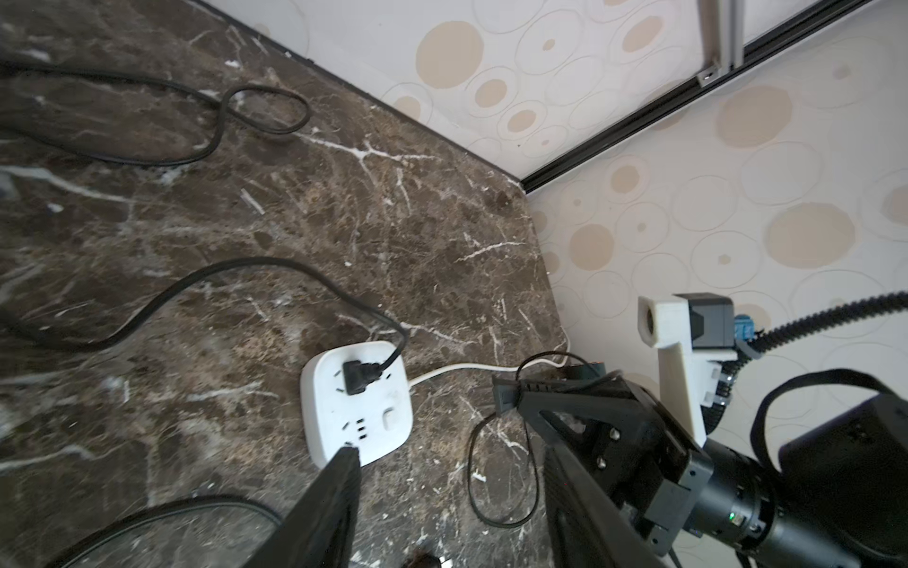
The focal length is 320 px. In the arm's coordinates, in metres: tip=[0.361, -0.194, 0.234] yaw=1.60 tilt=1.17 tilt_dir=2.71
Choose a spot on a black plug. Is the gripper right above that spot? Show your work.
Black plug: pixel (361, 373)
Spot straight below the gripper: (227, 468)
Gap right in the picture ≈ 0.074 m
Gap up in the picture ≈ 0.070 m
Picture right, in the arm's axes = (cos(yaw), sin(yaw)) = (cos(1.60), sin(1.60)) = (-0.029, 1.000)
Picture up, in the arm's axes = (-sin(yaw), cos(yaw)) = (-1.000, -0.029)
Move = gap right × picture right + gap up × picture up = 0.074 × (-0.029, 1.000) + 0.070 × (-1.000, -0.029) = (-0.072, 0.072) m
Goal = tip + move = (0.361, -0.194) + (-0.072, 0.072) = (0.289, -0.122) m
Length of the move = √((-0.072)² + 0.072²) = 0.102 m
Lined up (within 0.02 m)? 0.102 ≥ 0.02, so no
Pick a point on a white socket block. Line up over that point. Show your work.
White socket block: pixel (367, 421)
Spot straight below the gripper: (227, 468)
Gap right in the picture ≈ 0.092 m
Gap up in the picture ≈ 0.035 m
Picture right, in the arm's axes = (cos(yaw), sin(yaw)) = (cos(1.60), sin(1.60)) = (-0.029, 1.000)
Picture up, in the arm's axes = (-sin(yaw), cos(yaw)) = (-1.000, -0.029)
Move = gap right × picture right + gap up × picture up = 0.092 × (-0.029, 1.000) + 0.035 × (-1.000, -0.029) = (-0.038, 0.091) m
Goal = tip + move = (0.361, -0.194) + (-0.038, 0.091) = (0.323, -0.103) m
Length of the move = √((-0.038)² + 0.091²) = 0.099 m
Lined up already (within 0.02 m)? 0.099 ≥ 0.02, so no
